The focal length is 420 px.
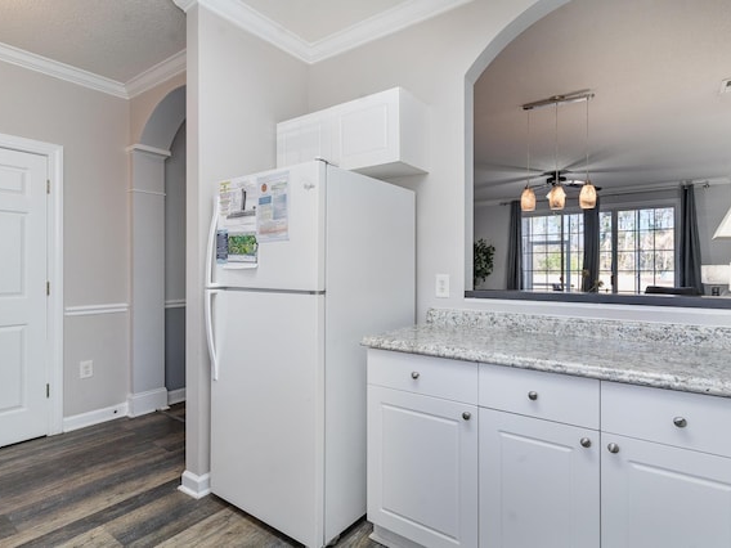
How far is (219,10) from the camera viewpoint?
230cm

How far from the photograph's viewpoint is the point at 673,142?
501 centimetres

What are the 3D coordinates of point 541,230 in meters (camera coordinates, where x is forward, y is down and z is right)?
(8.67, -0.89, 3.62)

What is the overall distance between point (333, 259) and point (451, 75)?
1231mm

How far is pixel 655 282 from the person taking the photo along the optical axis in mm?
7271

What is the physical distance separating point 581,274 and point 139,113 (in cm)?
752

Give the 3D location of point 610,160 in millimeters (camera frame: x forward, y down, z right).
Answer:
(5858, -1587, 3417)

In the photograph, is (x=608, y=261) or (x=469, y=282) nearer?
(x=469, y=282)

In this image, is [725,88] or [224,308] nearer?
[224,308]

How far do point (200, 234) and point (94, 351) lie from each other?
1.77 meters

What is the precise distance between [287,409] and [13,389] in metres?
2.29

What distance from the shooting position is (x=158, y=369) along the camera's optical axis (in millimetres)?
3548

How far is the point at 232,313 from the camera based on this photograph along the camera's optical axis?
6.77 ft

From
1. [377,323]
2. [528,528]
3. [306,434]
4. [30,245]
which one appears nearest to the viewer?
[528,528]

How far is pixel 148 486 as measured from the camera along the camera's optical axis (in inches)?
90.4

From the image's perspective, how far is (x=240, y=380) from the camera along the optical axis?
2.03m

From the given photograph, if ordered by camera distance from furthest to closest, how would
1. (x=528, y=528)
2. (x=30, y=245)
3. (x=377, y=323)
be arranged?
(x=30, y=245)
(x=377, y=323)
(x=528, y=528)

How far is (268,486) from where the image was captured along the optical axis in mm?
1901

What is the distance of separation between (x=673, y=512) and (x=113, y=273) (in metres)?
3.66

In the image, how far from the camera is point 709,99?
12.2 feet

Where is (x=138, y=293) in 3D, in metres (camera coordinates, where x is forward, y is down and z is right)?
(3.42, 0.16, -1.82)

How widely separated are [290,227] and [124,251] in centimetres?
228

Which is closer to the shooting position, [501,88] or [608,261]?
[501,88]
